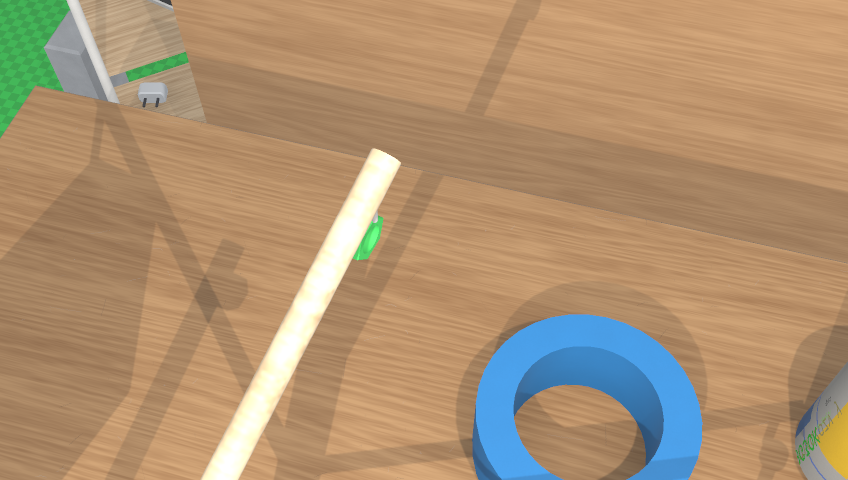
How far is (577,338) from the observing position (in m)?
0.512

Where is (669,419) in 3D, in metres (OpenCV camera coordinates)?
(0.124, 0.091, 0.487)

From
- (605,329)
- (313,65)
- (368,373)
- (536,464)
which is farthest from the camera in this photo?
(313,65)

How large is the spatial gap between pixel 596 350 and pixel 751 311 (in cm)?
12.3

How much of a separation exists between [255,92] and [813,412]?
0.627 metres

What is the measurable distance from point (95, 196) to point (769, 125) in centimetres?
53.3

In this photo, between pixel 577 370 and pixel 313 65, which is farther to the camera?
pixel 313 65

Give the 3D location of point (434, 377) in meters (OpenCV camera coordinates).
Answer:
(0.006, 0.079, 0.553)

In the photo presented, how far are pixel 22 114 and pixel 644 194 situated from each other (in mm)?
550

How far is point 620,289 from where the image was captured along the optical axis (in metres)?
0.584

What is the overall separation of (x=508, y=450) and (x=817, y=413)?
162 millimetres

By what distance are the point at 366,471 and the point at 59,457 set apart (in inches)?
6.64

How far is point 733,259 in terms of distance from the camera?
0.596 metres

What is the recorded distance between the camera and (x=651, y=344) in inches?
20.09

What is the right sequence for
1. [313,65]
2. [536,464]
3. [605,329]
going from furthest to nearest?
1. [313,65]
2. [605,329]
3. [536,464]

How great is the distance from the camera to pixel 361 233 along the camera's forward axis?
0.248 m

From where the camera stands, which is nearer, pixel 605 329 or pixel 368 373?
pixel 605 329

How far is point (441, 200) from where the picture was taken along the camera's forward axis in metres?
0.622

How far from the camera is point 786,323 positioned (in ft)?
1.874

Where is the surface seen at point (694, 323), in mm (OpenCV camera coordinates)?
(160, 50, 571)

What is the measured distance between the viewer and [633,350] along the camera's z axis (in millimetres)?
508

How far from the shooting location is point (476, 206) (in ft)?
2.030

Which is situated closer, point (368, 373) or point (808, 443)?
point (808, 443)
